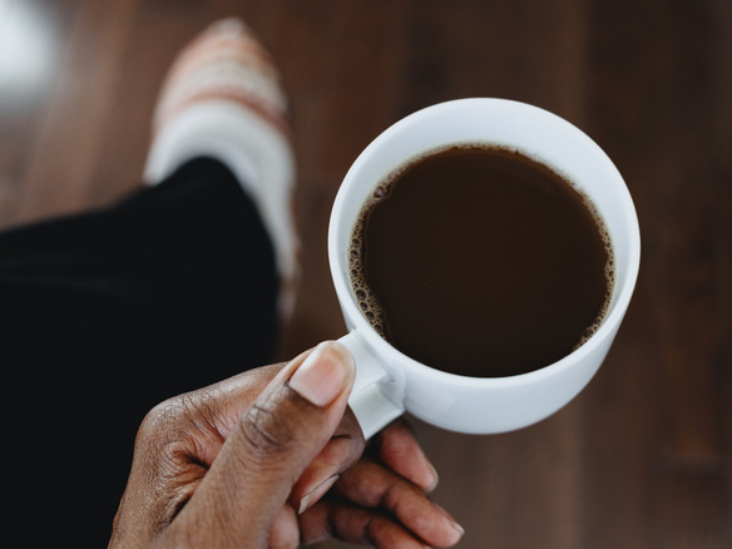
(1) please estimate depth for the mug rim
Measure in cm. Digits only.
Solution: 24.5
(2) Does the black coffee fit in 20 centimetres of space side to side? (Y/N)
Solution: Y
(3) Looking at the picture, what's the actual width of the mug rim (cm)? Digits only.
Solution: 8.1
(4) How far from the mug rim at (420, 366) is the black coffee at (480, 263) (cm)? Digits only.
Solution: 5.5
